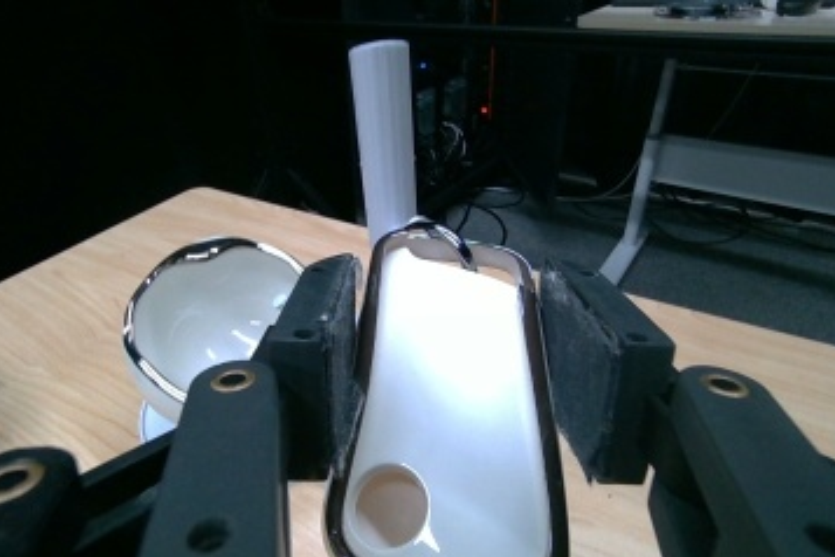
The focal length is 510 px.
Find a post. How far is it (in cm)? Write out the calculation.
Position in the image: (384, 129)
Opposite edges: (359, 142), (413, 138)
Span in pixels = √((413 − 359)² + (142 − 138)²) = 54 px
Physical span ≈ 1.9 cm
Depth = focal length × physical span ÷ span in pixels = 510 × 1.9 ÷ 54 = 17.9 cm
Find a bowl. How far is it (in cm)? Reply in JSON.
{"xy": [197, 310], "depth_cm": 36.2}
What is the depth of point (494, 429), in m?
0.078
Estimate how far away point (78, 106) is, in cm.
105.4
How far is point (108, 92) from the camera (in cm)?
109.7
